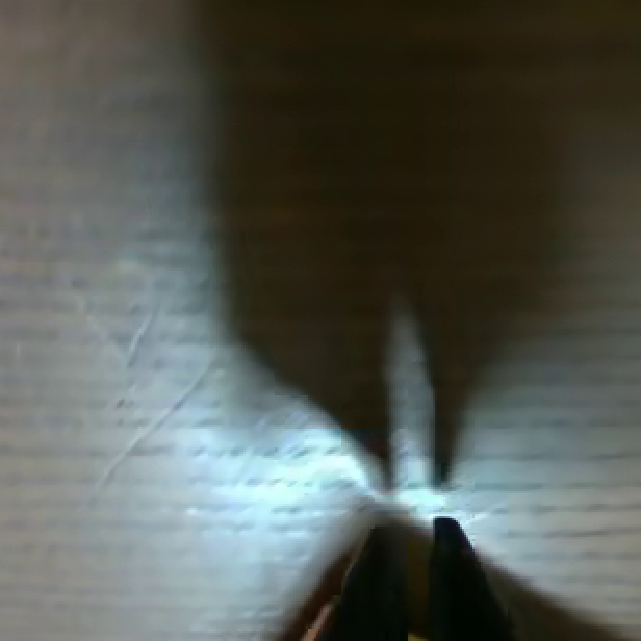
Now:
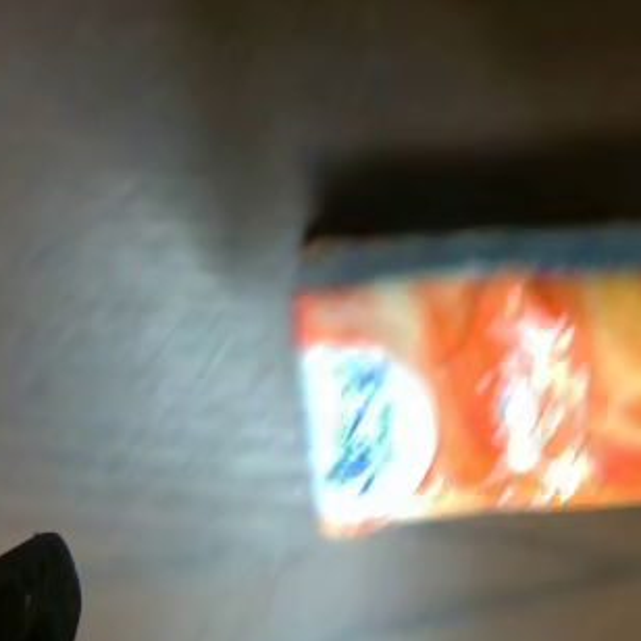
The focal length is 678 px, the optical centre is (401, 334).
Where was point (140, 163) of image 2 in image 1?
[506, 473]
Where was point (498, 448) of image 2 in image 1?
out of view
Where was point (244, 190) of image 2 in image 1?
[626, 489]
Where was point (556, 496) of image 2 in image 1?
out of view
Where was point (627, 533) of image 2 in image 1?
out of view
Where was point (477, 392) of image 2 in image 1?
out of view
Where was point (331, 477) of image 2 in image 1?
out of view
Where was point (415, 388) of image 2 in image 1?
out of view
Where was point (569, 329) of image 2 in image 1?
out of view
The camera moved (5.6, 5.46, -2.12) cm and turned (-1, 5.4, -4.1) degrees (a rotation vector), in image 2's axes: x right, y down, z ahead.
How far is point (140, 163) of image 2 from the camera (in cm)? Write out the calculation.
In image 1: (506, 473)
Lens distortion: small
Corrected for the turn = (506, 473) rotated by (1, -5.4, 4.1) degrees = (432, 464)
Disparity in y = 464 - 163 = 301 px
Pixels from centre = 464 - 334 = 130 px
Depth = (focal length × move down - pixels from centre × move ahead) / disparity = (678 × 5.46 - 130 × (-2.12)) / 301 = (3701.88 - (-275.6)) / 301 = 3977.48 / 301 = 13.2 cm
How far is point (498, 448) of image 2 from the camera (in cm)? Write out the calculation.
In image 1: out of view, so can't triangulate
Depth ≈ 13.0 cm
